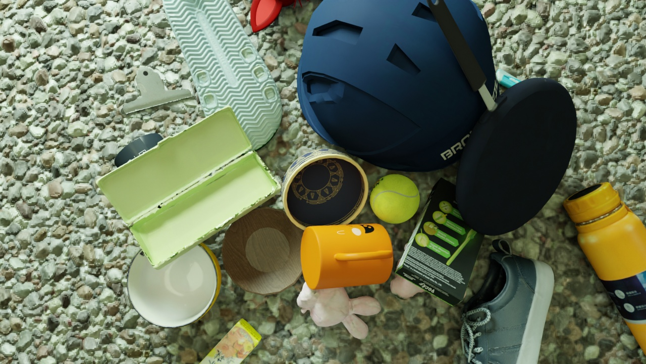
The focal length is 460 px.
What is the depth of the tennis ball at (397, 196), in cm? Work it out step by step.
Edges: (369, 199), (419, 199)
Actual size ≈ 6.6 cm
Size in pixels = 419 - 369 = 50 px
Distance from the camera = focal length * actual size / size in pixels = 460 * 6.6 / 50 = 60.7 cm
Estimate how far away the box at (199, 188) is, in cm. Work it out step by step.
Edges: (125, 223), (251, 144)
Actual size ≈ 18.8 cm
Size in pixels = sqrt((251 - 125)^2 + (223 - 144)^2) = 149 px
Distance from the camera = focal length * actual size / size in pixels = 460 * 18.8 / 149 = 58.0 cm
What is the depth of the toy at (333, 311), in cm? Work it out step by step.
Edges: (302, 286), (380, 311)
Actual size ≈ 10.9 cm
Size in pixels = sqrt((380 - 302)^2 + (311 - 286)^2) = 82 px
Distance from the camera = focal length * actual size / size in pixels = 460 * 10.9 / 82 = 61.1 cm
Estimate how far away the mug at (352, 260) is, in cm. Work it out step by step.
Edges: (300, 256), (393, 256)
Actual size ≈ 11.4 cm
Size in pixels = 393 - 300 = 93 px
Distance from the camera = focal length * actual size / size in pixels = 460 * 11.4 / 93 = 56.4 cm
